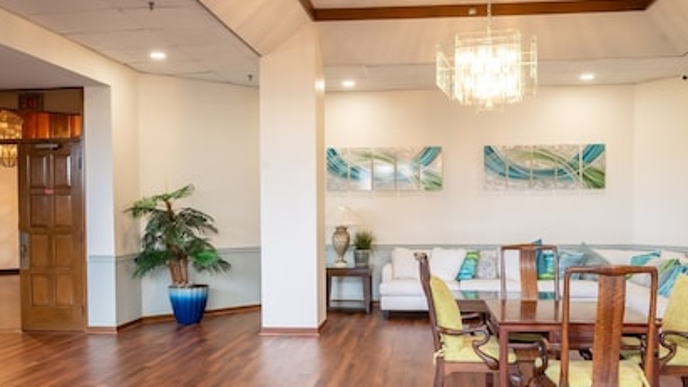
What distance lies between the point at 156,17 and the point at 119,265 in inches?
119

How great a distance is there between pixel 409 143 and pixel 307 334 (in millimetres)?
3381

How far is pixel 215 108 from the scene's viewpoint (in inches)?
309

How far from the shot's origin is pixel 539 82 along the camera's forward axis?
26.5 ft

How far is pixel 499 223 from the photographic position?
834 cm

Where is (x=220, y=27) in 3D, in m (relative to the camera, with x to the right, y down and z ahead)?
(-1.10, -1.48, 5.42)

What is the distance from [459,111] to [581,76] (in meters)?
1.65

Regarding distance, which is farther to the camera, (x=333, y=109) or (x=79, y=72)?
(x=333, y=109)

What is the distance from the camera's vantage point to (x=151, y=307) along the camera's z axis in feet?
24.2

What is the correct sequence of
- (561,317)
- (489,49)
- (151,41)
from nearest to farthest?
(561,317) → (489,49) → (151,41)

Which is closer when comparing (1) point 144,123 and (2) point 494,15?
(2) point 494,15

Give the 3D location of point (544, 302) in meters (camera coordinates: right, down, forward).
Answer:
(1.37, 0.74, 4.03)

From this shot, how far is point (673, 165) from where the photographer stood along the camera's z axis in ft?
25.7

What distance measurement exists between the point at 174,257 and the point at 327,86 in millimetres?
3116

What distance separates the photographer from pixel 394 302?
7443mm

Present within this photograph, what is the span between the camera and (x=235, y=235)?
7881 millimetres

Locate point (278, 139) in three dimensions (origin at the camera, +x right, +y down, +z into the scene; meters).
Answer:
(-0.70, -0.57, 6.45)

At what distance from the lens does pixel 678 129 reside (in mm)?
7774

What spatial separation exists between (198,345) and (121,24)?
3132mm

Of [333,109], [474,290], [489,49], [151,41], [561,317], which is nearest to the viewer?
[561,317]

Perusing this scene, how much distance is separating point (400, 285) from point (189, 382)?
134 inches

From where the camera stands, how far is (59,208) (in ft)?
22.5
